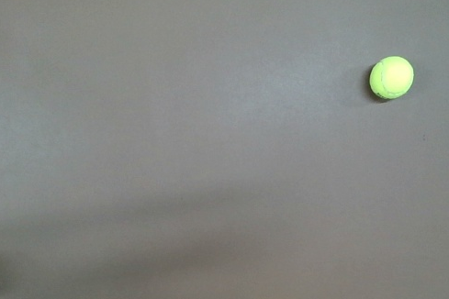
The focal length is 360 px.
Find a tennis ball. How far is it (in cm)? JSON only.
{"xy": [392, 74], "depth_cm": 55.4}
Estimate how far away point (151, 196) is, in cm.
64.7
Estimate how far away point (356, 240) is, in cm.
66.0
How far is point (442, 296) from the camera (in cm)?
68.0
